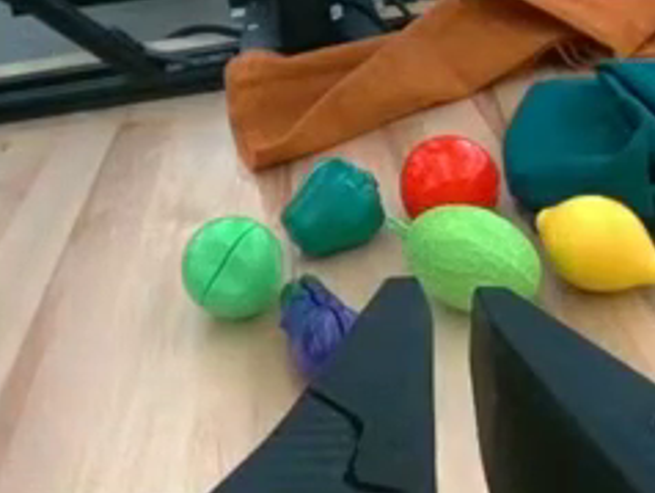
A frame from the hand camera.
Does the bright green toy produce located at (x=232, y=263) fit in 10cm of space side to side?

yes

Depth of the dark green cloth located at (x=637, y=152) from the viewer (centimeters)?

42.4cm

